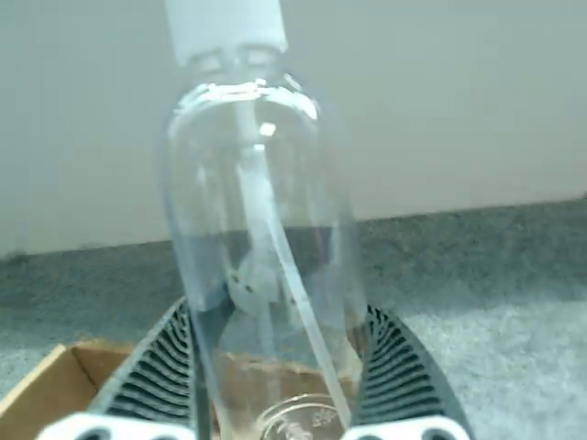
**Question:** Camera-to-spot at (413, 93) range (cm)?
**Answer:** 28.5

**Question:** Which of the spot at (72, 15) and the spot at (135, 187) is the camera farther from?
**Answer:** spot at (135, 187)

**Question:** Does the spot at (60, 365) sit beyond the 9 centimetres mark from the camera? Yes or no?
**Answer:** yes

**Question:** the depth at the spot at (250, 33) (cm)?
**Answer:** 10.8

